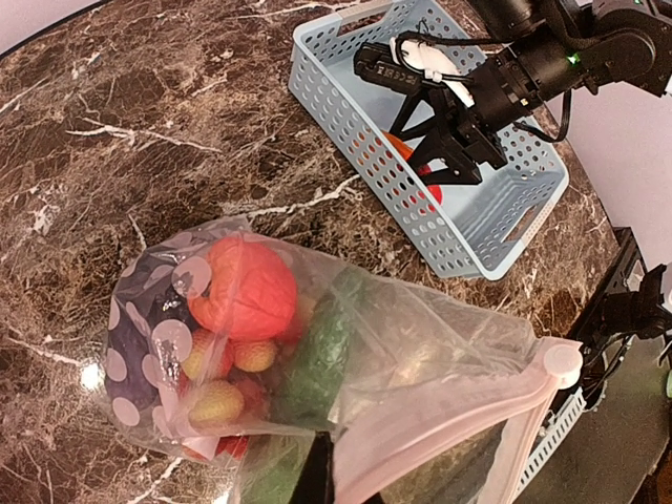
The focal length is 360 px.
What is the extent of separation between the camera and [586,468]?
402 mm

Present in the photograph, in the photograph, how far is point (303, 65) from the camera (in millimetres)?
295

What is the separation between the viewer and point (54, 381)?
24.9 centimetres

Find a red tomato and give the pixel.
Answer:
[247, 299]

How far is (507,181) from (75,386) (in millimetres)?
538

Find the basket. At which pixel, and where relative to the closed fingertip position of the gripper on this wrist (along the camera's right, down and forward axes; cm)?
(504,215), offset (20.0, -9.7, 28.4)

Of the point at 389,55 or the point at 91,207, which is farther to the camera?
the point at 91,207

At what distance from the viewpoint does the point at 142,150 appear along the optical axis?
1.014ft

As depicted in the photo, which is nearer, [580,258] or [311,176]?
[311,176]

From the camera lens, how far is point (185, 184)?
31.7 cm

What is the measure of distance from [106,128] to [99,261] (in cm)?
13.6

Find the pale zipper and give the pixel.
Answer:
[452, 431]

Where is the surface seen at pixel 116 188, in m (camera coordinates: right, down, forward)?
(-0.199, -0.061, 0.296)

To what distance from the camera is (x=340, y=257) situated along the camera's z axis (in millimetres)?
347

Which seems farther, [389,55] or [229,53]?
[229,53]

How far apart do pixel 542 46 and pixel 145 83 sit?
37.3cm

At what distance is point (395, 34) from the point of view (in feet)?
1.333

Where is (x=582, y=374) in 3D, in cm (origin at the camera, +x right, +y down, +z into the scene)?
(38.2, 18.0, 42.4)

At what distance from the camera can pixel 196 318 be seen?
20.8 centimetres

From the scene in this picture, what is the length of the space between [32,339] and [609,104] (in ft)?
2.818
